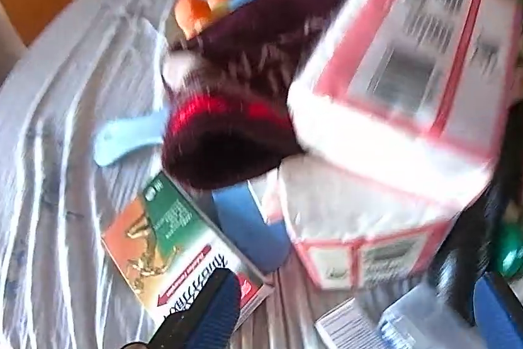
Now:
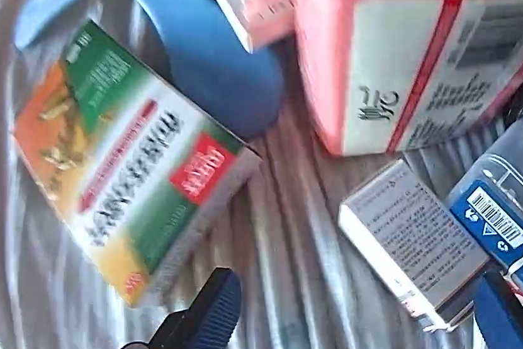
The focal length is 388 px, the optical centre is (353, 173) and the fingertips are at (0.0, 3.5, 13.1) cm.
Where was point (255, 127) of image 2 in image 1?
[273, 264]
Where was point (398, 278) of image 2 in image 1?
out of view
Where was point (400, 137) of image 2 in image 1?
[356, 284]
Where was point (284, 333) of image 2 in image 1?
out of view
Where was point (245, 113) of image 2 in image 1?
[266, 256]
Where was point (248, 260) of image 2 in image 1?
[262, 346]
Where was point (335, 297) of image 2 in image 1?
out of view
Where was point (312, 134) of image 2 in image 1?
[307, 273]
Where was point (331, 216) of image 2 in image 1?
[313, 325]
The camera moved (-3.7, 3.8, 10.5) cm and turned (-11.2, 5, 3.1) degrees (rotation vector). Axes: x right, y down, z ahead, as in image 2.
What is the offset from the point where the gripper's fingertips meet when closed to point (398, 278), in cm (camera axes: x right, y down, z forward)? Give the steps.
Match in image 1: out of view, so can't triangulate
Depth ~ 13.6 cm
Right of the camera = (x - centre x) * depth / focal length = (398 - 353) * 13.6 / 388 = 1.6 cm
Down from the camera = (y - centre y) * depth / focal length = (278 - 173) * 13.6 / 388 = 3.7 cm
Offset = (right, down, depth) - fingertips = (1.6, 3.7, 13.6) - (0.0, 3.5, 13.1) = (1.6, 0.2, 0.5) cm
Between the fingers? yes
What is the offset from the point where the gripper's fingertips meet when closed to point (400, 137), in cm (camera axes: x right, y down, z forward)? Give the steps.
Match in image 1: (356, 284)
Lens distortion: small
Corrected for the turn = (356, 284) rotated by (11.2, -5, -3.1) degrees = (326, 206)
Shift in x = 326 - 400 = -74 px
Pixels from centre = 326 - 353 = -27 px
Depth = (focal length * move right - pixels from centre * move ahead) / shift = (388 * (-3.7) - (-27) * 10.5) / (-74) = (-1435.6 - (-283.5)) / (-74) = -1152.1 / (-74) = 15.6 cm
Right of the camera = (x - centre x) * depth / focal length = (400 - 353) * 15.6 / 388 = 1.9 cm
Down from the camera = (y - centre y) * depth / focal length = (137 - 173) * 15.6 / 388 = -1.4 cm
Offset = (right, down, depth) - fingertips = (1.9, -1.4, 15.6) - (0.0, 3.5, 13.1) = (1.9, -4.9, 2.5) cm
Between the fingers? no
